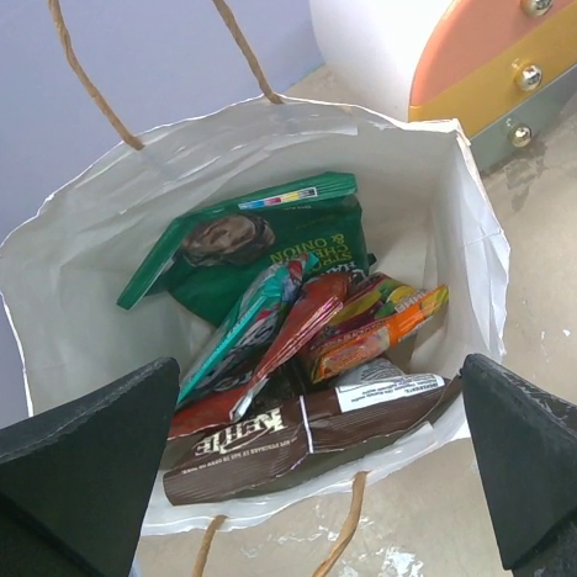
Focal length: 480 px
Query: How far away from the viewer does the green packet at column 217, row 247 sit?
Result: roughly 39.1 centimeters
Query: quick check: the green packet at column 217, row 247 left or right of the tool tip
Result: left
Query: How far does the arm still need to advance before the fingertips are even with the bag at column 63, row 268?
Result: roughly 12.2 centimeters
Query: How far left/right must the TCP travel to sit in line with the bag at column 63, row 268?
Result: 16.2 centimeters left
